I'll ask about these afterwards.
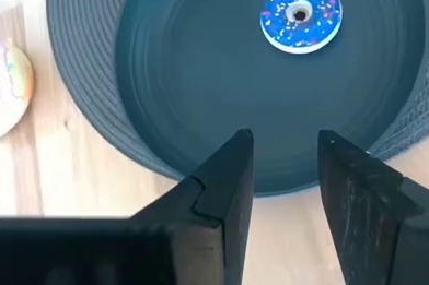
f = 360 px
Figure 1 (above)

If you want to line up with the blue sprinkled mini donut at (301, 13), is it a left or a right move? Right.
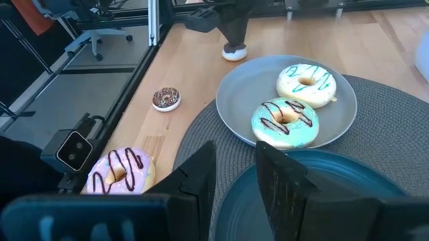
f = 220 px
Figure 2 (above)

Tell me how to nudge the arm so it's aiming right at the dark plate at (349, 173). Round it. 5 in right and 3 in down.
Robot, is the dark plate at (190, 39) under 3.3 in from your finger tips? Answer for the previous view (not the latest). No.
